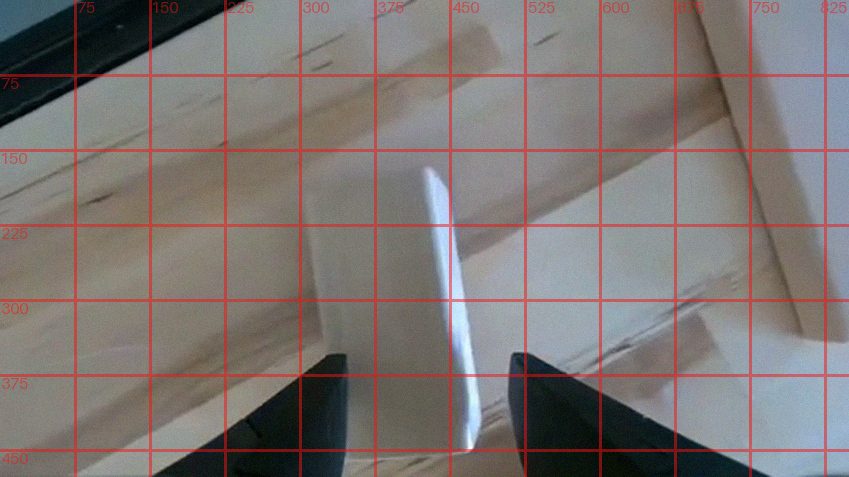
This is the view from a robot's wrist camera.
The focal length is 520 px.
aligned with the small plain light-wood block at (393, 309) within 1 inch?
yes
